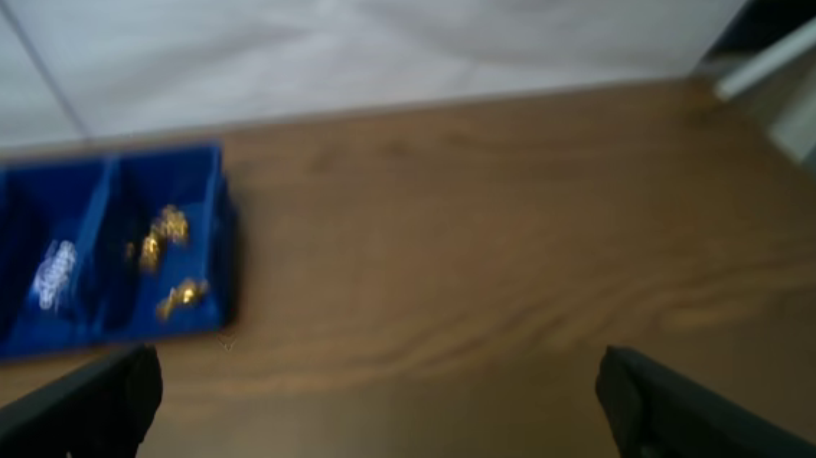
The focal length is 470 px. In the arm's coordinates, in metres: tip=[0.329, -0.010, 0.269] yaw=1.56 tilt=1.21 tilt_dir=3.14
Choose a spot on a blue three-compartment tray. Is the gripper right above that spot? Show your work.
Blue three-compartment tray: pixel (3, 212)
Going straight down, the gripper lands: below the image
Error right in the image ≈ -0.336 m
Error up in the image ≈ 0.209 m
Image right, in the arm's axes = (cos(yaw), sin(yaw)) = (cos(1.56), sin(1.56)) = (0.011, 1.000)
Image up, in the arm's axes = (-sin(yaw), cos(yaw)) = (-1.000, 0.011)
Move = error right × image right + error up × image up = -0.336 × (0.011, 1.000) + 0.209 × (-1.000, 0.011) = (-0.213, -0.334) m
Goal = tip + move = (0.329, -0.010) + (-0.213, -0.334) = (0.116, -0.344) m
Length of the move = √((-0.213)² + (-0.334)²) = 0.396 m
Lined up (within 0.02 m)? 0.396 ≥ 0.02, so no
